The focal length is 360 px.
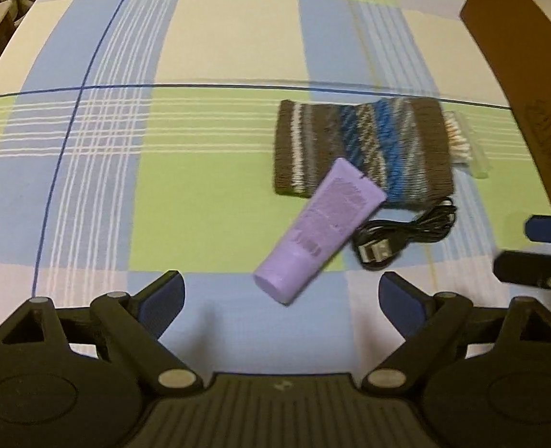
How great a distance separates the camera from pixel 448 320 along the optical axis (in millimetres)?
82

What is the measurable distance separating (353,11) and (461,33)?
165 millimetres

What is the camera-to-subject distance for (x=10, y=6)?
0.832 m

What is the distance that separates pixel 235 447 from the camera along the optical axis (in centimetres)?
4.7

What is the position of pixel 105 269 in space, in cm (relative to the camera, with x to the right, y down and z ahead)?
(-11.6, 3.3, 22.5)

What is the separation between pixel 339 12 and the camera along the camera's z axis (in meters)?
0.374

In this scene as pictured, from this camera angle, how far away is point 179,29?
32.9 cm

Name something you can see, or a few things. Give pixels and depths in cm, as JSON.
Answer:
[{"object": "checked tablecloth", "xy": [206, 29], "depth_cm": 33.3}]

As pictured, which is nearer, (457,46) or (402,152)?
(402,152)

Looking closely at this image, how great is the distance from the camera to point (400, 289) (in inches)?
4.89

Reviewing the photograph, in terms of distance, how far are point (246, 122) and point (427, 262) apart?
184 mm

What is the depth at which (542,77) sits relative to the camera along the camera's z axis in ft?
0.937

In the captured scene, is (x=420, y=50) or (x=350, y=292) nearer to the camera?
(x=350, y=292)

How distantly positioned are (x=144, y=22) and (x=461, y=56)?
1.262ft

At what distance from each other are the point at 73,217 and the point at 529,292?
37.6 cm

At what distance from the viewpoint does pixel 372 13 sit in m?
0.383

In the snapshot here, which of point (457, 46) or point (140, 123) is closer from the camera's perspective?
point (140, 123)

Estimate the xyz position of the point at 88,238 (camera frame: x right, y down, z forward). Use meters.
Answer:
(-0.133, 0.013, 0.232)
